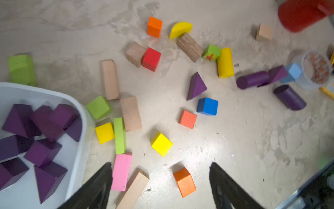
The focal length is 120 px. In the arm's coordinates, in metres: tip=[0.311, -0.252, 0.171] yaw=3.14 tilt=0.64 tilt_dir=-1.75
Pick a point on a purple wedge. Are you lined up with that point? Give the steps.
Purple wedge: at (196, 86)
Where the gripper would land if lowered straight down: (152, 141)
Error right in the image ≈ 0.087 m
Error up in the image ≈ 0.098 m
Image right, in the arm's axes = (cos(yaw), sin(yaw)) = (cos(3.14), sin(3.14)) = (-1.000, 0.002)
Image up, in the arm's axes = (-sin(yaw), cos(yaw)) = (-0.002, -1.000)
Move = error right × image right + error up × image up = 0.087 × (-1.000, 0.002) + 0.098 × (-0.002, -1.000) = (-0.087, -0.098) m
New position = tip + move = (0.311, -0.252) + (-0.087, -0.098) = (0.224, -0.350) m
Length of the move = √((-0.087)² + (-0.098)²) = 0.131 m
Lined up (within 0.02 m)? 0.131 ≥ 0.02, so no
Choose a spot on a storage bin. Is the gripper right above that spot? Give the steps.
Storage bin: at (82, 112)
Where the gripper would land if lowered straight down: (152, 141)
Error right in the image ≈ -0.105 m
Error up in the image ≈ 0.047 m
Image right, in the arm's axes = (cos(yaw), sin(yaw)) = (cos(3.14), sin(3.14)) = (-1.000, 0.002)
Image up, in the arm's axes = (-sin(yaw), cos(yaw)) = (-0.002, -1.000)
Move = error right × image right + error up × image up = -0.105 × (-1.000, 0.002) + 0.047 × (-0.002, -1.000) = (0.105, -0.047) m
New position = tip + move = (0.311, -0.252) + (0.105, -0.047) = (0.416, -0.299) m
Length of the move = √(0.105² + (-0.047)²) = 0.115 m
Lined up (within 0.02 m)? 0.115 ≥ 0.02, so no
